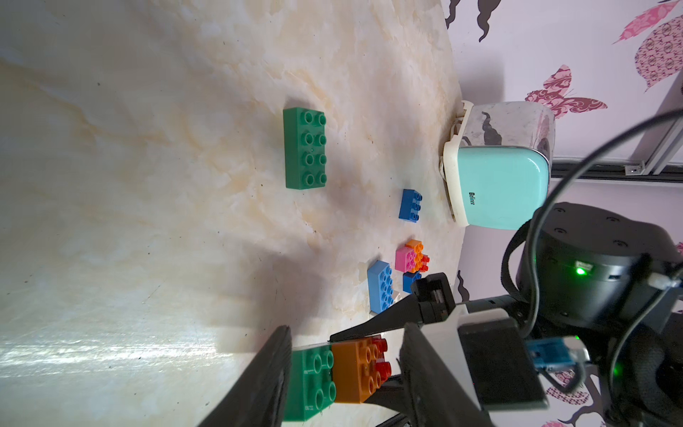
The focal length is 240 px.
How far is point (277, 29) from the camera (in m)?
0.187
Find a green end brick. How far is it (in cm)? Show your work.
Pixel: (304, 122)
Opposite edges: (285, 148), (325, 148)
Span in the image = 325 - 285 = 40 px
Physical span ≈ 3.5 cm
Distance = focal length * physical span / span in the image = 240 * 3.5 / 40 = 21.0 cm
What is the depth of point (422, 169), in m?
0.450
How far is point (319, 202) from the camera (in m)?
0.244
